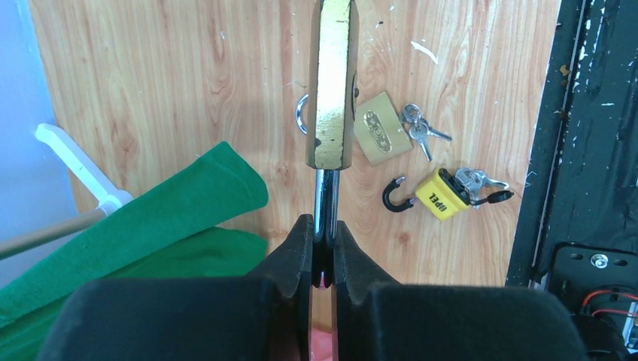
[request] Compute the depth of the spot at (131, 181) in camera coordinates. No need to be exact.
[reply] 521 mm.
[request] Taking the spot at (212, 186) as the reference, how far behind it is the spot at (268, 74) in depth? No need to be exact.
[reply] My estimate is 136 mm.
[request] Work out how far the spot at (406, 124) is from the camera's viewpoint. No need to be exact.
[reply] I'd say 350 mm.
[request] Guess how far the spot at (162, 120) is from the lens. No need to be exact.
[reply] Roughly 463 mm.
